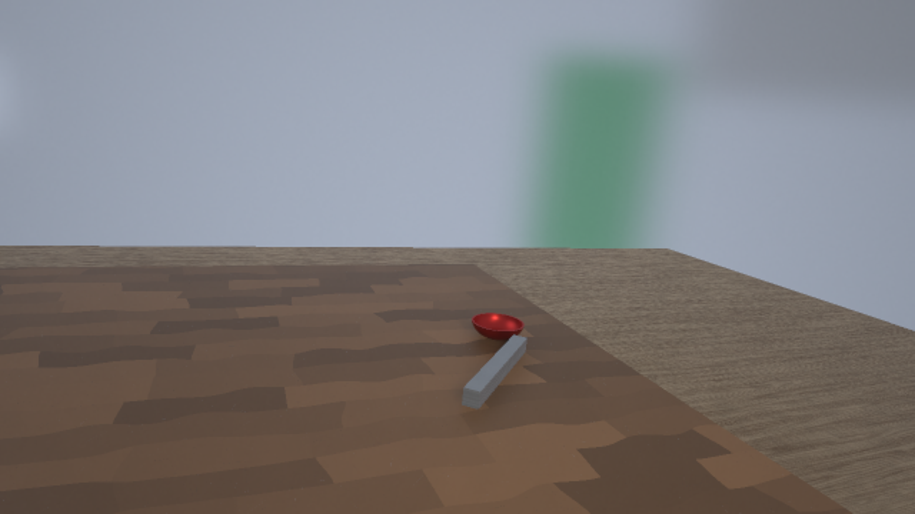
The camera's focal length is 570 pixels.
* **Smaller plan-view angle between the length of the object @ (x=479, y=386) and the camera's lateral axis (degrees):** 68°
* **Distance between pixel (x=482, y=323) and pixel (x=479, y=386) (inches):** 11 inches
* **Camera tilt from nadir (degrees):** 77°
